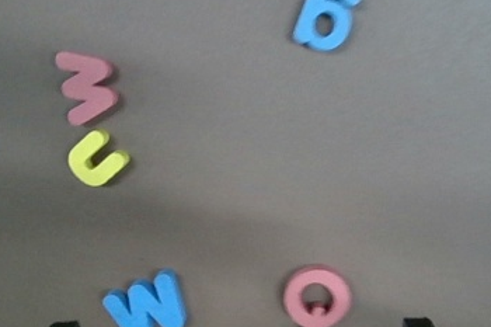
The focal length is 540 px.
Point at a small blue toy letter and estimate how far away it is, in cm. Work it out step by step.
Position in the image: (133, 306)
Edges: (116, 322), (181, 296)
Size in the image = sqrt((181 - 116)^2 + (322 - 296)^2) = 70 px
Physical size ≈ 3.7 cm
Distance = focal length * physical size / size in the image = 540 * 3.7 / 70 = 28.5 cm
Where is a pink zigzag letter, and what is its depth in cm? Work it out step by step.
Position in the image: (94, 70)
Edges: (81, 54), (96, 117)
Size in the image = sqrt((96 - 81)^2 + (117 - 54)^2) = 65 px
Physical size ≈ 3.1 cm
Distance = focal length * physical size / size in the image = 540 * 3.1 / 65 = 25.8 cm
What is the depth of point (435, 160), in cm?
27.0
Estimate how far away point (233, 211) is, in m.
0.277
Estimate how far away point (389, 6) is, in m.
0.259
